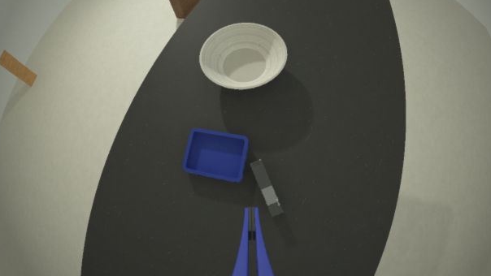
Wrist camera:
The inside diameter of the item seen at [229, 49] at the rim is 0.153 metres.
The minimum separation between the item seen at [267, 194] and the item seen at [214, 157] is 0.009 metres.
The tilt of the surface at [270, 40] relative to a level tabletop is 51 degrees.
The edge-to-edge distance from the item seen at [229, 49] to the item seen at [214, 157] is 0.073 metres.
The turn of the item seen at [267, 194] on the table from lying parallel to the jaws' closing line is 69 degrees.
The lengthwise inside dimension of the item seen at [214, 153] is 0.088 metres.
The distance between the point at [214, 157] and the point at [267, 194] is 0.107 metres.
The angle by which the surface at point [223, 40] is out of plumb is 41 degrees.
